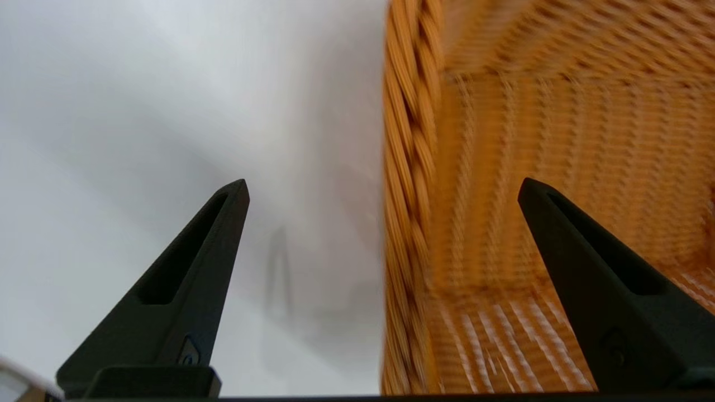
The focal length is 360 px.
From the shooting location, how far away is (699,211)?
0.245m

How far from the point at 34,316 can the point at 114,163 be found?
0.250 feet

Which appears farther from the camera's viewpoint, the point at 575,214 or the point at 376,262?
the point at 376,262

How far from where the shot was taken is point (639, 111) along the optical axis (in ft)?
0.710

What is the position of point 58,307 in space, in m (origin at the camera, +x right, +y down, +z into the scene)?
(-0.134, 0.045, 0.158)

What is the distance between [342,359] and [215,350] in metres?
0.068

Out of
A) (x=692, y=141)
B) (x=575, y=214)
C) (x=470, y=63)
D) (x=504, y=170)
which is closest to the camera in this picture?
(x=575, y=214)

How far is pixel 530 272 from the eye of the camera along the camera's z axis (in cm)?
22.2

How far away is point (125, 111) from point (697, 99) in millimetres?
319

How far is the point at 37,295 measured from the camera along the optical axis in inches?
6.06

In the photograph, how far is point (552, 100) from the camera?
0.200 m

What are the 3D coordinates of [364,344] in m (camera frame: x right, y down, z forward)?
(0.001, 0.080, 0.206)

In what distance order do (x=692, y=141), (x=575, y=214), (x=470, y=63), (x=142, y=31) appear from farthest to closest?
(x=692, y=141), (x=470, y=63), (x=142, y=31), (x=575, y=214)

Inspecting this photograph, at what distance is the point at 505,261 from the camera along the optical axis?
0.707 ft

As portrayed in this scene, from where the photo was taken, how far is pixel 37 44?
0.136 meters

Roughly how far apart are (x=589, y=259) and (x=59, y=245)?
0.196 m

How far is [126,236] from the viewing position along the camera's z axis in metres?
0.159

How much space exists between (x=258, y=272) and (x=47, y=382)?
0.104 metres

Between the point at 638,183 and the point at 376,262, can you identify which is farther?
the point at 638,183

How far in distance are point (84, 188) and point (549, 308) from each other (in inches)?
9.69

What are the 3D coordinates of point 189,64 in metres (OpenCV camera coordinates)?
(-0.074, -0.060, 0.152)

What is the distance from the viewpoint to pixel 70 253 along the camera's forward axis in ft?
0.506

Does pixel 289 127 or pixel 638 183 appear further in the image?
pixel 638 183
